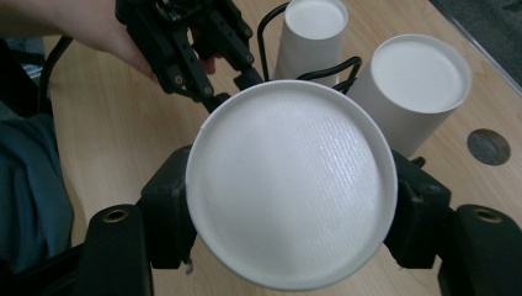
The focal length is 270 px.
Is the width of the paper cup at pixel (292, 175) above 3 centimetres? yes
